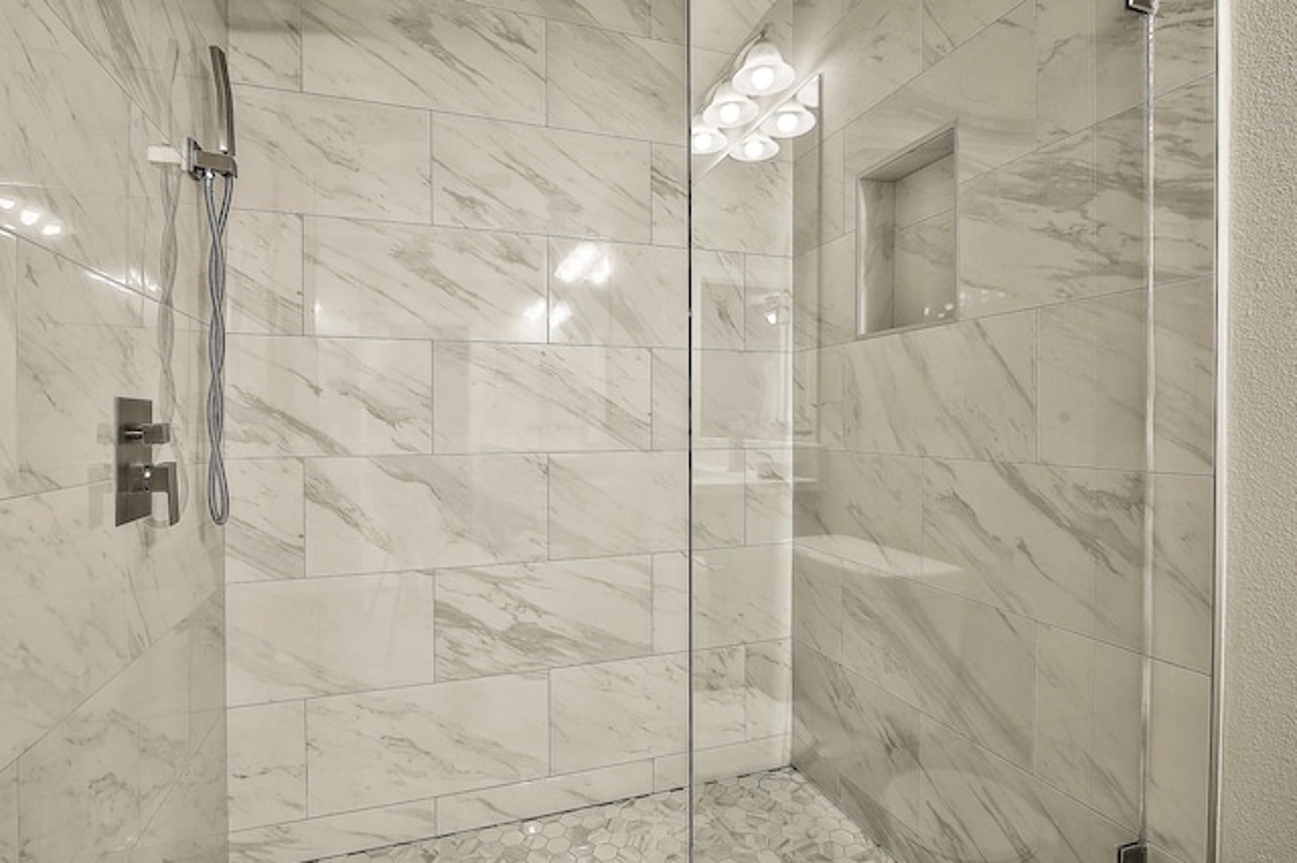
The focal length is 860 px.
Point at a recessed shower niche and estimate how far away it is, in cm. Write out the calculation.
Pixel: (908, 238)
Opposite edges: (896, 329), (925, 138)
Span in pixels = sqrt((925 - 896)^2 + (329 - 138)^2) = 193 px
Physical span: about 31.6 cm
Distance = focal length * physical span / span in pixels = 860 * 31.6 / 193 = 140.8 cm
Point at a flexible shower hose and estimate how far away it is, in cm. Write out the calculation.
Pixel: (215, 349)
Opposite edges: (211, 171), (219, 523)
Span in pixels = sqrt((219 - 211)^2 + (523 - 171)^2) = 352 px
Physical span: about 83.0 cm
Distance = focal length * physical span / span in pixels = 860 * 83.0 / 352 = 202.8 cm
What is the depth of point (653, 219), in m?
2.541
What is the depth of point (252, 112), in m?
2.174
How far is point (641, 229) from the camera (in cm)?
252.7
